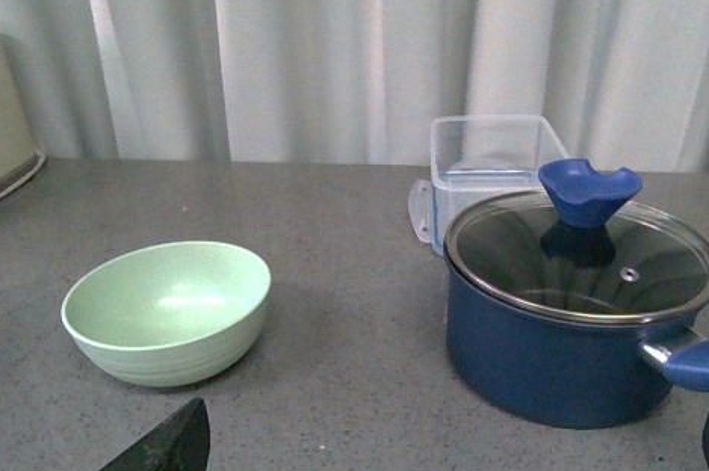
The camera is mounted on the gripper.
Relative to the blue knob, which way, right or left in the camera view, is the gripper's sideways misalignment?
left

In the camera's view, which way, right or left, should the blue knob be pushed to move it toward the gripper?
left

